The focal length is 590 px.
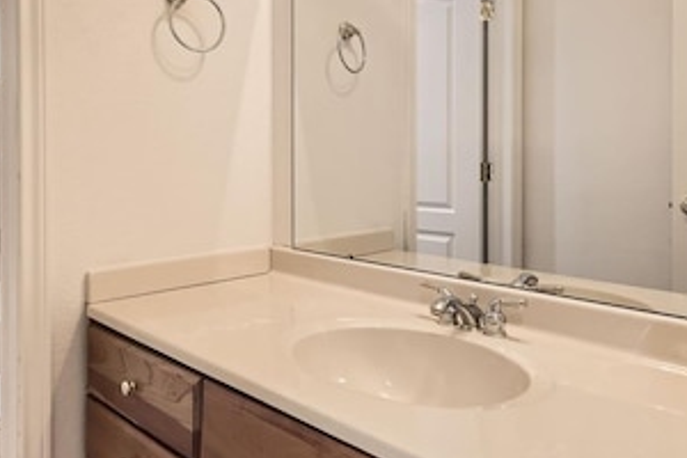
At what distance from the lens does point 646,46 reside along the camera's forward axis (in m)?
1.05

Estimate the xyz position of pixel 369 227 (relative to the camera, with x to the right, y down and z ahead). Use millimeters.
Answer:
(59, -13, 1500)

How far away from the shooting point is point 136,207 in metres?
1.34

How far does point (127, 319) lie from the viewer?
3.85 ft

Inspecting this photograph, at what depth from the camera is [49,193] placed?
118cm

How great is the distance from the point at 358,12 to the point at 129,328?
935 millimetres

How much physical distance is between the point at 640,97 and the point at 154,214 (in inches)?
41.0

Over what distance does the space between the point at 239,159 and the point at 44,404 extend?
28.3 inches

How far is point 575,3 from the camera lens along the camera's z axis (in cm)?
112

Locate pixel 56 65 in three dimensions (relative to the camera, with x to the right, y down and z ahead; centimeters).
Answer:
(-61, -35, 115)

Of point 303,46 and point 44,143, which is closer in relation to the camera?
point 44,143

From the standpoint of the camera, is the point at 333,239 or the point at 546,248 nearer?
the point at 546,248

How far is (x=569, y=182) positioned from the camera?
117 cm

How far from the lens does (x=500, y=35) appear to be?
4.03ft

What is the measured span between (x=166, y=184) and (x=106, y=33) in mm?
375

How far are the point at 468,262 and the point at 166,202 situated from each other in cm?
71

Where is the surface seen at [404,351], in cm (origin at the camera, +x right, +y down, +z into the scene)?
(11, 23, 119)

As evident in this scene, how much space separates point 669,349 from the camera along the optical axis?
991 mm

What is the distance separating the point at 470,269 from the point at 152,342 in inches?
26.3

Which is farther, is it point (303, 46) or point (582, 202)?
point (303, 46)

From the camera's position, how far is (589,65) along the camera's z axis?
1.12m
